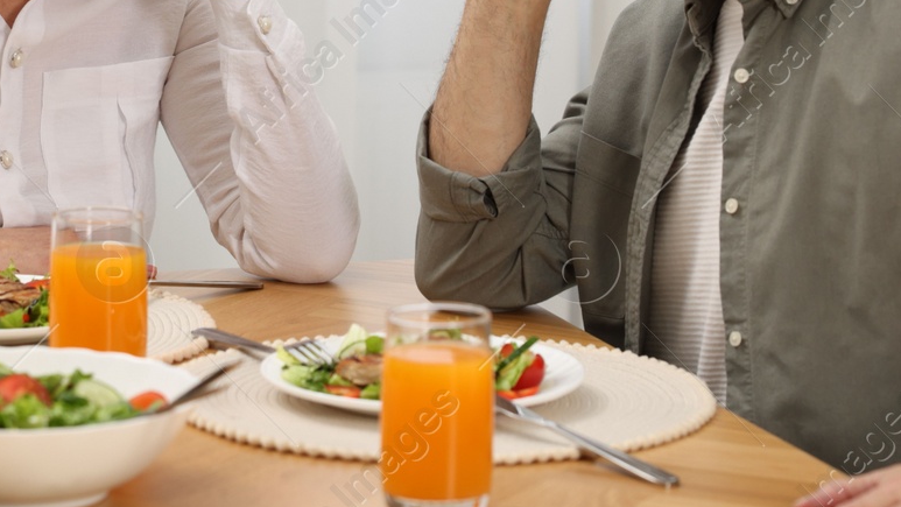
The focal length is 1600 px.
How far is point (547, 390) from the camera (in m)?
1.241
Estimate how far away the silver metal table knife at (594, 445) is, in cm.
111.3
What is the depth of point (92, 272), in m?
1.269
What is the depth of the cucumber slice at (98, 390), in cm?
105.1
